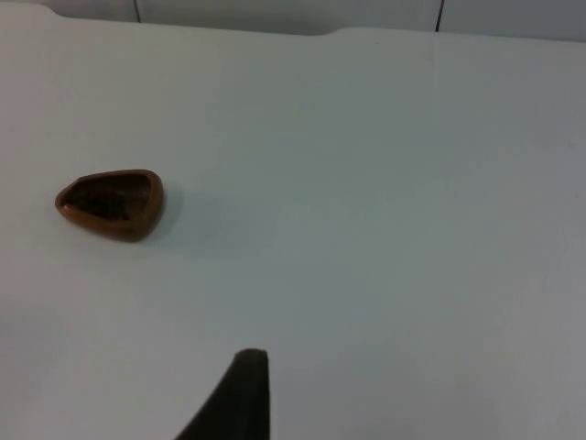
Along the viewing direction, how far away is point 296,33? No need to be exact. 75 centimetres
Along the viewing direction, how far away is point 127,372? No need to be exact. 41 centimetres
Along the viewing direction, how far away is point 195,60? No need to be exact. 68 centimetres
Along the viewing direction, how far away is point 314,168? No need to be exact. 56 centimetres
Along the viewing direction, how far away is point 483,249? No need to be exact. 49 centimetres
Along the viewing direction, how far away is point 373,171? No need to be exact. 55 centimetres
